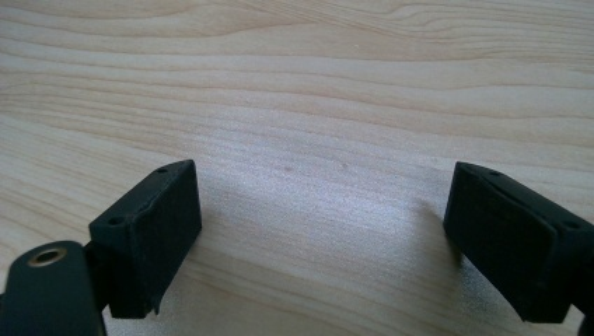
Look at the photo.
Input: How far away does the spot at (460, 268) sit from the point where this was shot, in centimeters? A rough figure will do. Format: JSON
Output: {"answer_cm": 10}
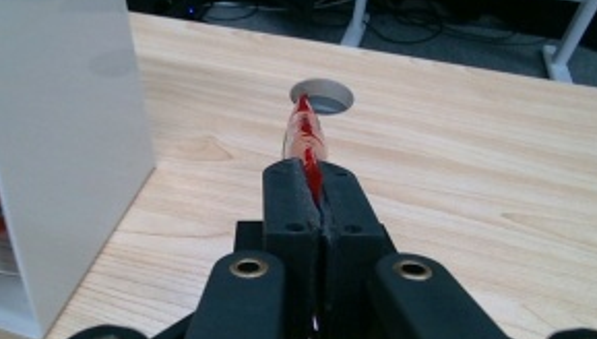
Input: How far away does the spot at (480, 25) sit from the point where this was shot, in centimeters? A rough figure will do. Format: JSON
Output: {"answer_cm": 191}
